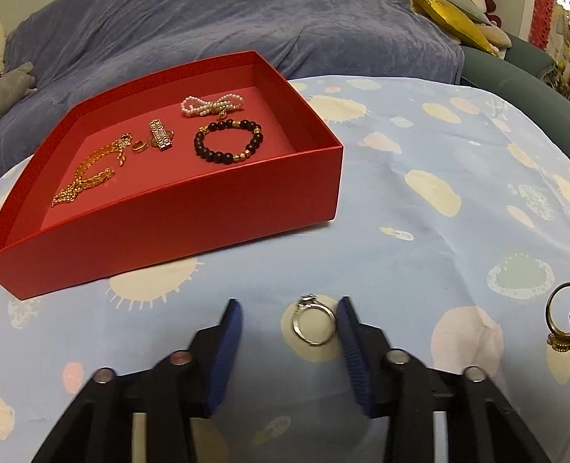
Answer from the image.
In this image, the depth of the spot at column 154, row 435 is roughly 1.7 in.
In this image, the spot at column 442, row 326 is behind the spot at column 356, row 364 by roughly 1.2 in.
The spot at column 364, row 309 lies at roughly 4.8 in from the camera.
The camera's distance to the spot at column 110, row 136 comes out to 9.9 in.
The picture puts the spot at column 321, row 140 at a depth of 5.4 in.
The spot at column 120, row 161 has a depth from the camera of 8.3 in.
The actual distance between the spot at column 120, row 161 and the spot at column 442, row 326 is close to 10.8 in.
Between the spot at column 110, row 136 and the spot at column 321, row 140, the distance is 10.1 in.
